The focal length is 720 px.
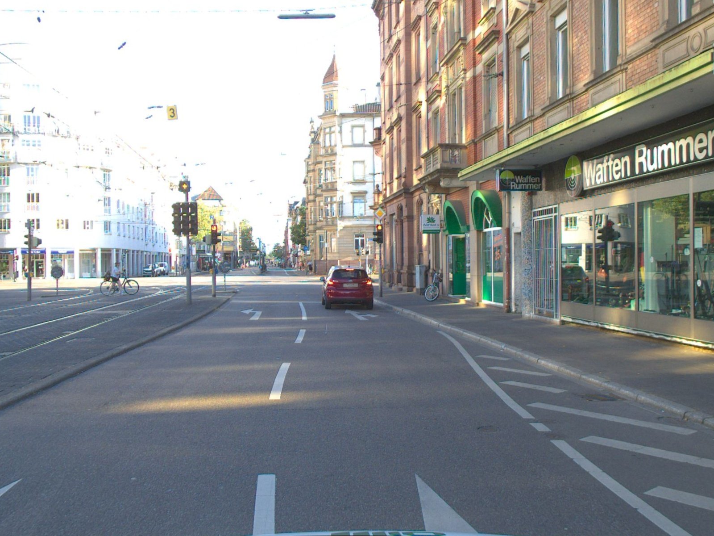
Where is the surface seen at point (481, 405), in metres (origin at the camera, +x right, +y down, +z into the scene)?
(1.39, 1.45, 8.02)

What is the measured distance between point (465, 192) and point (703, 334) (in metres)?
14.5

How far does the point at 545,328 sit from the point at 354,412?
9.69 m

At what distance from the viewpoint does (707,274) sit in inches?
498

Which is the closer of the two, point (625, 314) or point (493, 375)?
point (493, 375)

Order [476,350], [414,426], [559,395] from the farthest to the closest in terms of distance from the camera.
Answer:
[476,350]
[559,395]
[414,426]

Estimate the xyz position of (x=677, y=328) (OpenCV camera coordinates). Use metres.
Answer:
(5.31, 0.95, 12.00)

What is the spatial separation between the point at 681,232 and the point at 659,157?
196 cm

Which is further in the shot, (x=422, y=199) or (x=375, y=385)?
(x=422, y=199)

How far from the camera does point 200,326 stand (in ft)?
59.2

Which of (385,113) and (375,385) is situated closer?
(375,385)

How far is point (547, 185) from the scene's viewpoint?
692 inches

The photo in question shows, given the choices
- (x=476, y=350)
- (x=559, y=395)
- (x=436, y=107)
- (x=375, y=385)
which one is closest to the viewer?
(x=559, y=395)

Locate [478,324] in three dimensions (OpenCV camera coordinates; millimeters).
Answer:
(2998, 1319, 17819)

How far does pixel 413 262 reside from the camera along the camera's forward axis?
35.2m

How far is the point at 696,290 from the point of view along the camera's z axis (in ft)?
38.0

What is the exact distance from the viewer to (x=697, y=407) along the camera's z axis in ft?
25.2

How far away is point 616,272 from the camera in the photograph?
18.4m

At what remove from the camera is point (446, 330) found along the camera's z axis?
17.3 m

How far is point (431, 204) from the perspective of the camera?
30.8 metres

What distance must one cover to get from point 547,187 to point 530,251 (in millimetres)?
1848

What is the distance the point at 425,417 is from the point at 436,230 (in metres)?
21.3

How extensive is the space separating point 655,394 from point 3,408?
7.17 m
